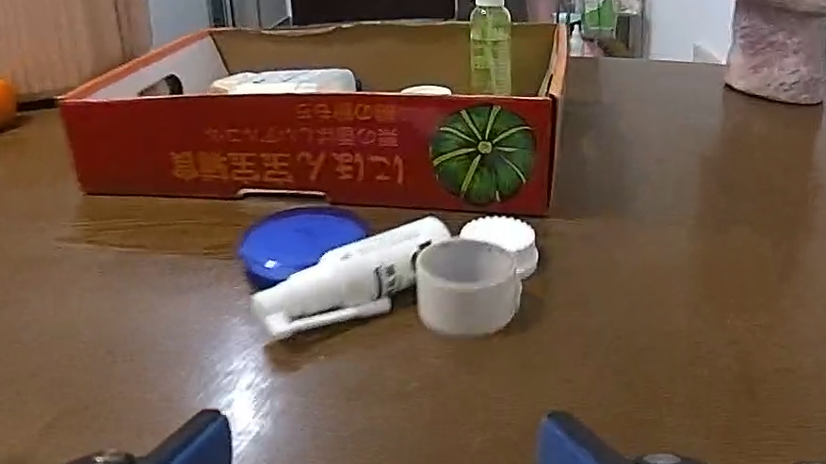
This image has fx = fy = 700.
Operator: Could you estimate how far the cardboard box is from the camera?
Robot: It's roughly 43.1 centimetres from the lens.
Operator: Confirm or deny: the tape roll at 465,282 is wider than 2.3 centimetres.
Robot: yes
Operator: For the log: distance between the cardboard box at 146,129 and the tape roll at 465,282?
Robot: Estimated: 25.2 centimetres.
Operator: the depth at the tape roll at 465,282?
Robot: It's roughly 29.2 centimetres from the lens.
